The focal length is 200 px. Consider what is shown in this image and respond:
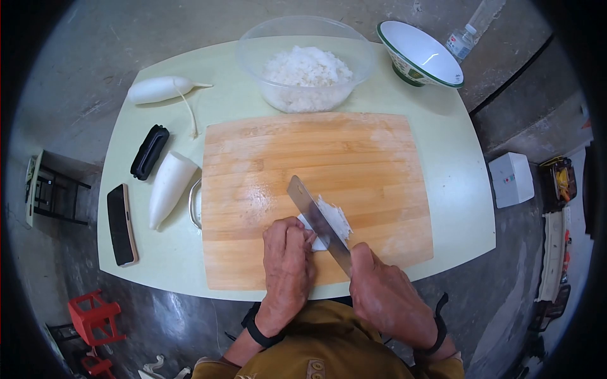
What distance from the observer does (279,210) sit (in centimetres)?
27.8

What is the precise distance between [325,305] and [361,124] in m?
0.359

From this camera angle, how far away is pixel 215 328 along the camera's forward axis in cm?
81.7

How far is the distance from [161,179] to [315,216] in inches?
9.60

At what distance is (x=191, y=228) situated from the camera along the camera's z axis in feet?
0.923

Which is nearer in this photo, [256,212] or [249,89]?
[256,212]

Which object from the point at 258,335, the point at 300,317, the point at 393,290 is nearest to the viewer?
the point at 393,290

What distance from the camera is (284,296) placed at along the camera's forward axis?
211 mm

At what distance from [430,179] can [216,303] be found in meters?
1.116

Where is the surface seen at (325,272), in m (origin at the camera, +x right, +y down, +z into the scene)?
(0.034, 0.118, 0.261)

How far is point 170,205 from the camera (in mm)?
267

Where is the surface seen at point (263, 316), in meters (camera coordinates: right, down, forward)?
(-0.053, 0.173, 0.223)

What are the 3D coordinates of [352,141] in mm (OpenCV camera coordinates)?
(83, -82, 308)

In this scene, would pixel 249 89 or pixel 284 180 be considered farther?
pixel 249 89

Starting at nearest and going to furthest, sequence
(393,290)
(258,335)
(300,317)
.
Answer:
(393,290)
(258,335)
(300,317)

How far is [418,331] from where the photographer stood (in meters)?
0.131

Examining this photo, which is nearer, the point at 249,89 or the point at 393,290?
the point at 393,290

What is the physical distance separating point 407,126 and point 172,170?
16.46 inches

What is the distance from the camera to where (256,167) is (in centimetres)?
29.3

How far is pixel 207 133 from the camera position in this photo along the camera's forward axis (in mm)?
304

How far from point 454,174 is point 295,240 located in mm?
362

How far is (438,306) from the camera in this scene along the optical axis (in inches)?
7.03

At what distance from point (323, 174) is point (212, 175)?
0.176 m
